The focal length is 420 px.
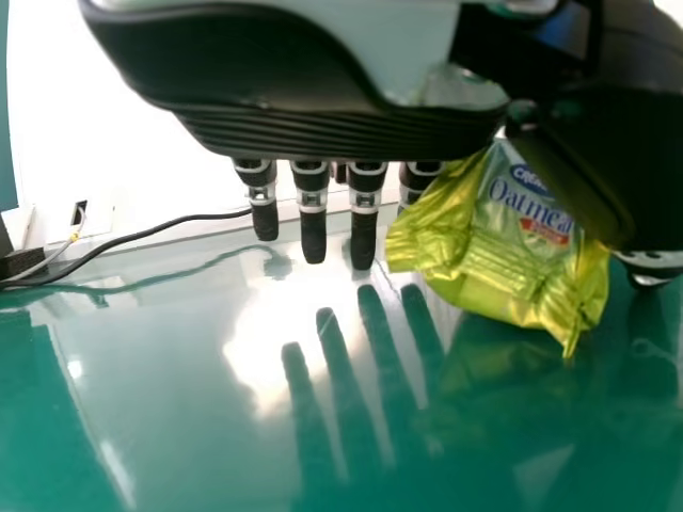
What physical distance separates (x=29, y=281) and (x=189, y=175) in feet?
0.693

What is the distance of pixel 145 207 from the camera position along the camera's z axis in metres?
0.418

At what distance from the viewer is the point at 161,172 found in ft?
1.482

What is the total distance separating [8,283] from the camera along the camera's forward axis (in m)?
0.301

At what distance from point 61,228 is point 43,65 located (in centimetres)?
24.8

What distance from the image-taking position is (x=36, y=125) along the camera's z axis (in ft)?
1.402

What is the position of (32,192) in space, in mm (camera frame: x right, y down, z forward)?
(-389, -63, 418)

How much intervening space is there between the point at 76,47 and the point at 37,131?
0.411ft

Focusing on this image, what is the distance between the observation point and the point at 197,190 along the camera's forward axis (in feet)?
1.430

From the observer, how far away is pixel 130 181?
441 mm

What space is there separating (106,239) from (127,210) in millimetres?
45

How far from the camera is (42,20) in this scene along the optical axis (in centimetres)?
43.3

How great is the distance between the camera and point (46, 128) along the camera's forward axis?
430mm

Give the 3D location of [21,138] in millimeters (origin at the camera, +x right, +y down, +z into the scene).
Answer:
(-421, -137, 422)

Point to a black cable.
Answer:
(180, 221)
